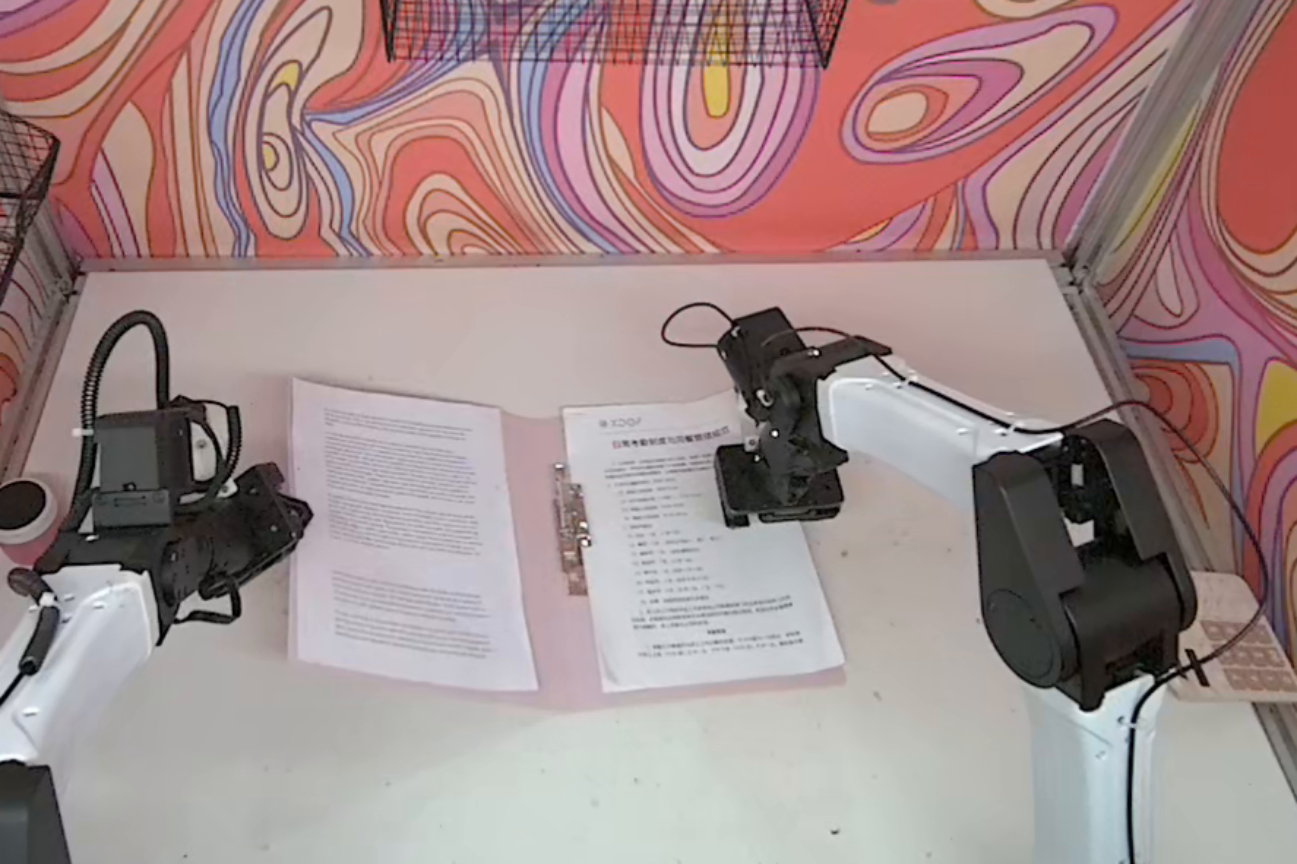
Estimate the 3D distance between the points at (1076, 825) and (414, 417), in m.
0.646
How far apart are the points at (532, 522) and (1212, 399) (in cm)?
68.4
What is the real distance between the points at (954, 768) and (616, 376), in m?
0.477
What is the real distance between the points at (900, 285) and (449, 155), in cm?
55.1
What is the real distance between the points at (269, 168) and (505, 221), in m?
0.270
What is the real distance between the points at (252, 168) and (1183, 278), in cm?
99.4
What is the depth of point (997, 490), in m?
0.569
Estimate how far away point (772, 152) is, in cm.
118.3
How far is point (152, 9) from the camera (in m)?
1.040
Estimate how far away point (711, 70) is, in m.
1.110
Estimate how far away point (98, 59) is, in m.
1.073
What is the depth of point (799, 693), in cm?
90.5
